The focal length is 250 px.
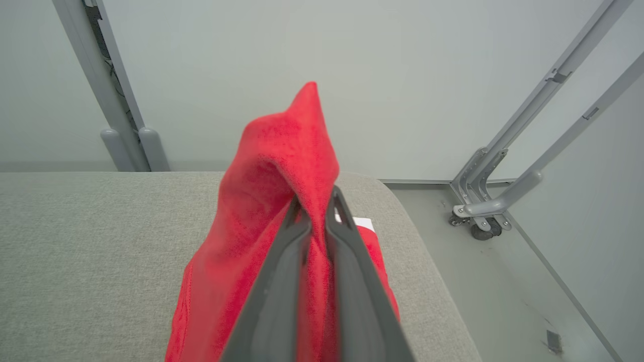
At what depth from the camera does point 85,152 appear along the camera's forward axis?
0.569 m

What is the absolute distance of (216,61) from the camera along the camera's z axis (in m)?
0.493

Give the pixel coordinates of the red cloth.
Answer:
(272, 200)

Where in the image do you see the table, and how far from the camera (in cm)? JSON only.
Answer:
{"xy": [91, 242], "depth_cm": 24.8}

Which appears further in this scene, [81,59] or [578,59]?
[578,59]

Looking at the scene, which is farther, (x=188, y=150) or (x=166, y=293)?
(x=188, y=150)

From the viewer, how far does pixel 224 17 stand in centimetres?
44.4

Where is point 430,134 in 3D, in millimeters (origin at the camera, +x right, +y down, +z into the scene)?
(333, -131, 748)

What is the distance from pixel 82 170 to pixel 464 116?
1039mm

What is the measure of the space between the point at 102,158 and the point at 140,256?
1.674 ft

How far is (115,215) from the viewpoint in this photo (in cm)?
27.7

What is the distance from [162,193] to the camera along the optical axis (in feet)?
1.031

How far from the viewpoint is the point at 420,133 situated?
0.737m

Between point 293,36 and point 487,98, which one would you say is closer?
point 293,36

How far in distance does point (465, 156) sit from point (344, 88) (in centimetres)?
52.8

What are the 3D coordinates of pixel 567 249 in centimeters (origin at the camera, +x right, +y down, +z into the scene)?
(67.5, 19.7, 64.8)

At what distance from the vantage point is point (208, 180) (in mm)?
354

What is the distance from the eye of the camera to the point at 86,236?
25.2cm

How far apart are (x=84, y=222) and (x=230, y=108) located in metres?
0.379
